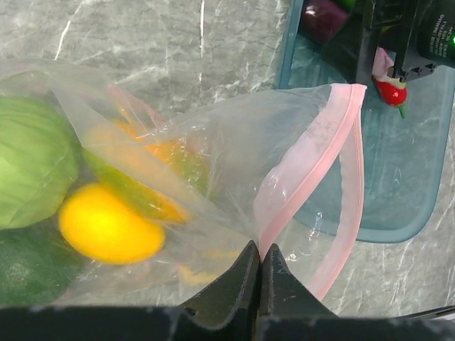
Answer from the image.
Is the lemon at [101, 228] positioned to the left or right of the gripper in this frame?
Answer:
My answer: left.
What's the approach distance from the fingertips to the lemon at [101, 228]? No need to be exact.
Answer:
8 centimeters or so.
